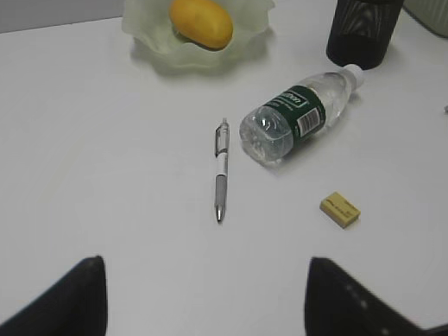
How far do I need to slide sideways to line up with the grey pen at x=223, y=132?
right 1.1 in

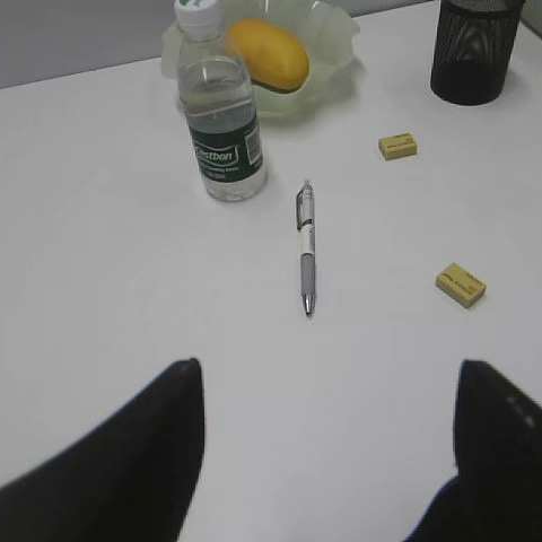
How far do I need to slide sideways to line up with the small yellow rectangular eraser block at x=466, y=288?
right 4.3 in

